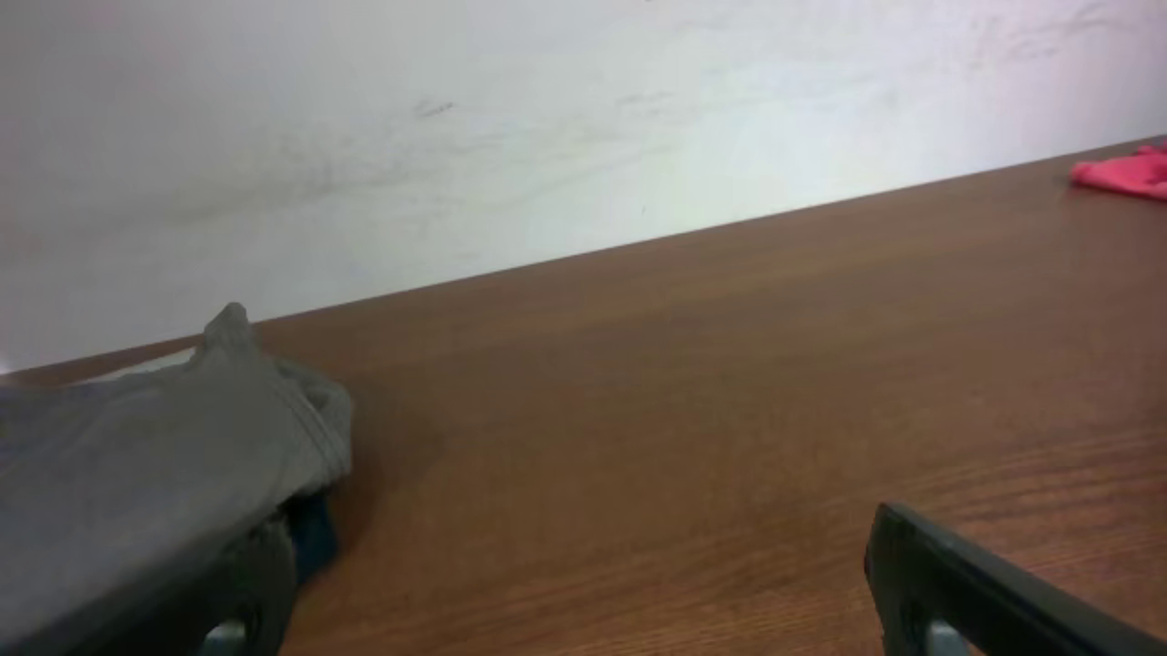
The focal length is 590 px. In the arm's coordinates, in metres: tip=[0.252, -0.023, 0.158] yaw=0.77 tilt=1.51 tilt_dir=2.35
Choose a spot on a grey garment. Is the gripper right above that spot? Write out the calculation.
Grey garment: pixel (159, 456)
Where the gripper would land: below the picture
Gap right in the picture ≈ -0.231 m
Gap up in the picture ≈ 0.157 m
Picture right, in the arm's axes = (cos(yaw), sin(yaw)) = (cos(0.77), sin(0.77)) = (0.718, 0.696)
Picture up, in the arm's axes = (-sin(yaw), cos(yaw)) = (-0.696, 0.718)
Move = gap right * picture right + gap up * picture up = -0.231 * (0.718, 0.696) + 0.157 * (-0.696, 0.718) = (-0.275, -0.048) m
Goal = tip + move = (0.252, -0.023) + (-0.275, -0.048) = (-0.023, -0.071) m
Length of the move = sqrt((-0.275)^2 + (-0.048)^2) = 0.279 m
Lined up (within 0.02 m)? 0.279 >= 0.02, so no
